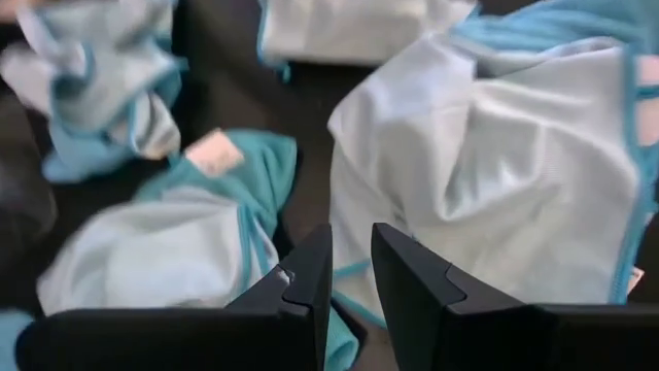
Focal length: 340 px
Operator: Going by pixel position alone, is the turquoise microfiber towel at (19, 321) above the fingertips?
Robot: no
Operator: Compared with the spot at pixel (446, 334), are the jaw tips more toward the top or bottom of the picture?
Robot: top
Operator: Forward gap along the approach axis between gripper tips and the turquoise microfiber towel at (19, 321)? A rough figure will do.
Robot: approx. 6in
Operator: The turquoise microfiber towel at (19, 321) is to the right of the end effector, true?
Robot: no
